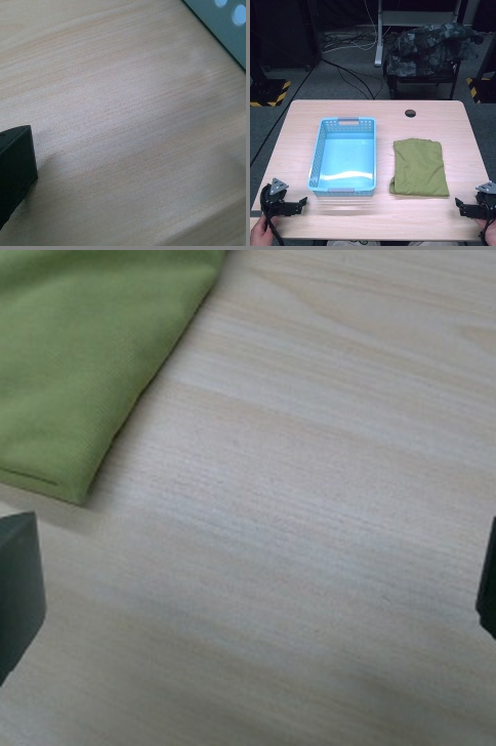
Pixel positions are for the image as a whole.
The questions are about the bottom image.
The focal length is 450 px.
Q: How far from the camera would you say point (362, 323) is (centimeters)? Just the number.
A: 18.0
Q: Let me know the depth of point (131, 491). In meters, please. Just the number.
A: 0.137
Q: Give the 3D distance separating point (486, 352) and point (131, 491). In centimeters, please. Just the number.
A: 14.3
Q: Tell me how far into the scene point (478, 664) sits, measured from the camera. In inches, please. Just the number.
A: 4.8
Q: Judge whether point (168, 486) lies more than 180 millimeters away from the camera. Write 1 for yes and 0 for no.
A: 0
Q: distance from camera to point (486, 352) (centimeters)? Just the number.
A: 17.6
